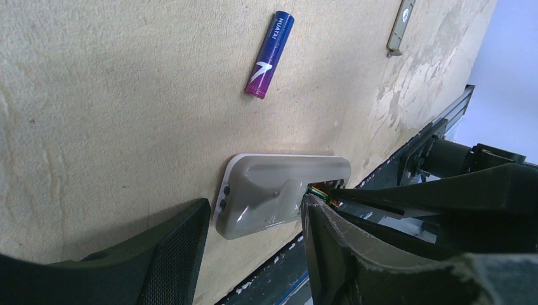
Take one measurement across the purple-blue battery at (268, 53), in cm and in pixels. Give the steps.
Physical size: about 1.0 cm
Opposite edges: (260, 50), (279, 58)
Apparent size = sqrt((279 - 260)^2 + (58 - 50)^2) = 21 px
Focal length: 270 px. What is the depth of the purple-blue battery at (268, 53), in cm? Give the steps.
Distance from the camera = focal length * physical size / apparent size = 270 * 1.0 / 21 = 12.9 cm
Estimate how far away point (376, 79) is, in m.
0.251
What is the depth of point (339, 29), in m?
0.181
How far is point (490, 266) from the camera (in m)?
0.034
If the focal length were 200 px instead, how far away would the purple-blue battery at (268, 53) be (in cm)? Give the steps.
Distance from the camera = focal length * physical size / apparent size = 200 * 1.0 / 21 = 9.5 cm
